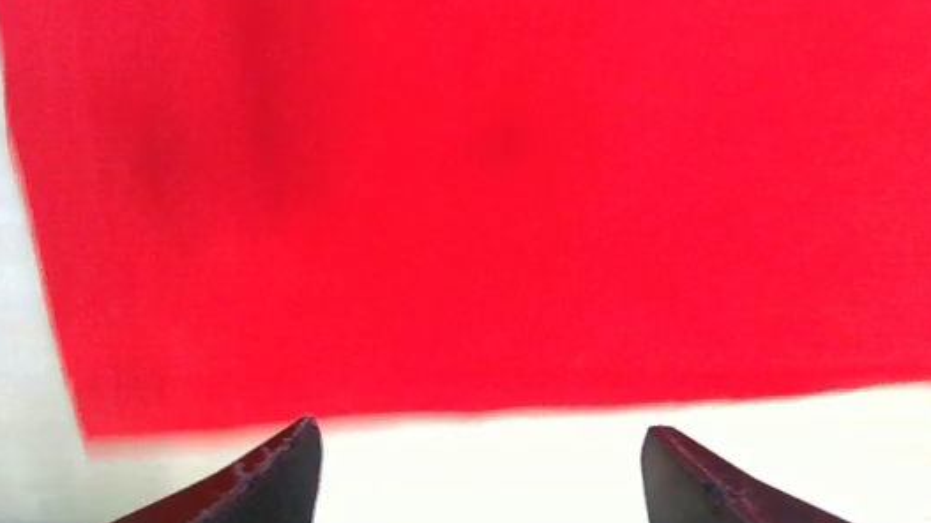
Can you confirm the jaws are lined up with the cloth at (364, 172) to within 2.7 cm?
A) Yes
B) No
B
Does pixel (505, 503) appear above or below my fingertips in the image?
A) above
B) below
B
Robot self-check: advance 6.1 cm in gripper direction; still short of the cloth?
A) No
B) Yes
B
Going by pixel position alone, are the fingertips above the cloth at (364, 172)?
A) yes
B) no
B
